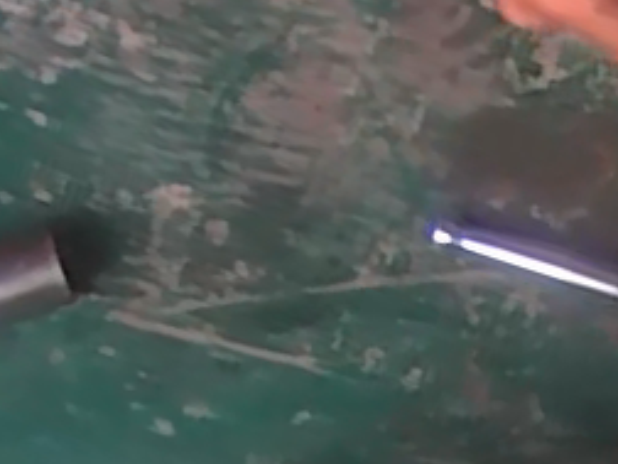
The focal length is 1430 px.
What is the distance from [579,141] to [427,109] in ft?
0.186

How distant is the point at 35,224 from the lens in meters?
0.501

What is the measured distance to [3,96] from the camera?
21.24 inches

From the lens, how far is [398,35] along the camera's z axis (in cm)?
53.3

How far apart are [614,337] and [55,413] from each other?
187mm

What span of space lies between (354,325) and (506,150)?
0.275 feet

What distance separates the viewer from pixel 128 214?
0.512 meters

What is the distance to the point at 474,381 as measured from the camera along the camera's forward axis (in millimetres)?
482

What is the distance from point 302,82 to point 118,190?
0.254ft

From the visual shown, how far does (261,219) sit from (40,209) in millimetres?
76

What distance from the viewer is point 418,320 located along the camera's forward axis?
49.0 cm

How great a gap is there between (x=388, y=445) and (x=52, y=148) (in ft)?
0.534

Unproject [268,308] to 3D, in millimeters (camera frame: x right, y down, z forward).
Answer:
(-13, 26, 499)

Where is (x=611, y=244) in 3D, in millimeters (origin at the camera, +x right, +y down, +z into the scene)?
(106, 5, 495)

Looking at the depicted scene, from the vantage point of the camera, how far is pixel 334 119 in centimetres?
52.3

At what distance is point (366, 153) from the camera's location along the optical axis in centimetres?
51.8

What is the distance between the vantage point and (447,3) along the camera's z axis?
0.535 m

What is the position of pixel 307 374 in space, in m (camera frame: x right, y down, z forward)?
(0.000, 0.048, 0.488)
